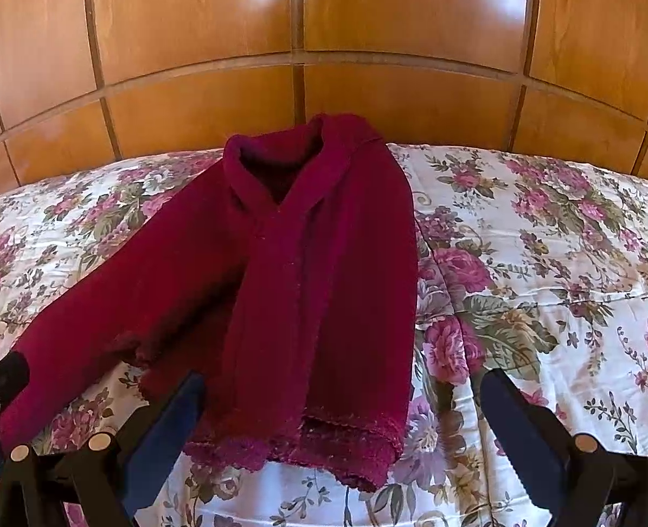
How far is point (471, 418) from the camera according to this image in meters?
0.179

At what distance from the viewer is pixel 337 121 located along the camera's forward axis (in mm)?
341

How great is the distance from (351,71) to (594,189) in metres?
0.454

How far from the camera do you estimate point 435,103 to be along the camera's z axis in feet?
1.665

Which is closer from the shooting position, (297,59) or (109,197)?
(109,197)

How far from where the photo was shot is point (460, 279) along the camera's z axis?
0.269 m

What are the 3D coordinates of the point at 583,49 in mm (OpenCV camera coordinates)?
(471, -408, 379)

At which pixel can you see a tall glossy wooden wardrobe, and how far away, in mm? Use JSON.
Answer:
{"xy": [341, 24], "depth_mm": 429}

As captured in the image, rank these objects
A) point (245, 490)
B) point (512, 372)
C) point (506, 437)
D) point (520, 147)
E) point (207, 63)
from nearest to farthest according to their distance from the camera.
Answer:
1. point (506, 437)
2. point (245, 490)
3. point (512, 372)
4. point (207, 63)
5. point (520, 147)

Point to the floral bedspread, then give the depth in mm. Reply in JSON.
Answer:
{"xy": [558, 296], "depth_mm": 254}

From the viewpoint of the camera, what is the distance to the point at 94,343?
215 mm

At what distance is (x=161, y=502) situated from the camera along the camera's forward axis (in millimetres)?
141

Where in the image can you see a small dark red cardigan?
(309, 285)

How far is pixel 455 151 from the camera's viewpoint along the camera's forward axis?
1.515ft

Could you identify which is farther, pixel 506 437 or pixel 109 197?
pixel 109 197

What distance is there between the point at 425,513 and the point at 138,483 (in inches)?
5.94

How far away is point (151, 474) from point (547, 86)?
0.709 meters

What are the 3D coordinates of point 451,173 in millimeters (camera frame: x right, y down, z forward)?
(170, -122, 415)

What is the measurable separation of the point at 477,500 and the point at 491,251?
0.759 feet

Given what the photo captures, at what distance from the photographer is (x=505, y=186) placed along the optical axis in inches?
15.68
